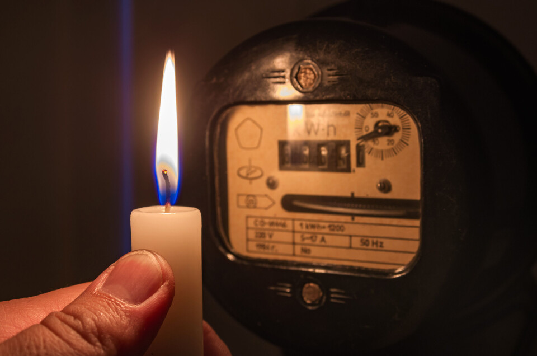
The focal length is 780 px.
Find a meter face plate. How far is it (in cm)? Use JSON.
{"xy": [320, 184], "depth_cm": 31.5}
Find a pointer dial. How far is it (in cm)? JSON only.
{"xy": [382, 130], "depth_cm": 29.9}
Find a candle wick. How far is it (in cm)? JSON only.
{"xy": [168, 194], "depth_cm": 23.5}
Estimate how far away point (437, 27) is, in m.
0.301
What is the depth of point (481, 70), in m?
0.294
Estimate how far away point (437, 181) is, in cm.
28.6
